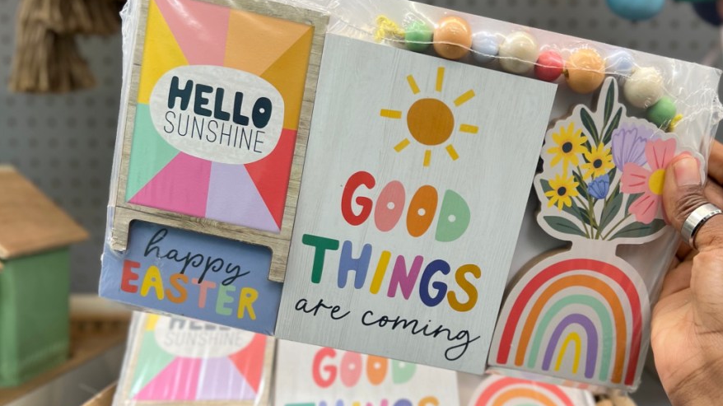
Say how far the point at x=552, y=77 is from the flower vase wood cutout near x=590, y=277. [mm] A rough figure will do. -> 98 mm.
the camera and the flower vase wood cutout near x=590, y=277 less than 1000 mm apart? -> Yes.
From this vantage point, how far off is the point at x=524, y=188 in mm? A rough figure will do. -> 450 mm.
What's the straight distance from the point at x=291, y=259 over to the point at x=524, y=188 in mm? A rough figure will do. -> 115 mm.
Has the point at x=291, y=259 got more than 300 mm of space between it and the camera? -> Yes.
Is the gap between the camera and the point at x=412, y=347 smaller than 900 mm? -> Yes.
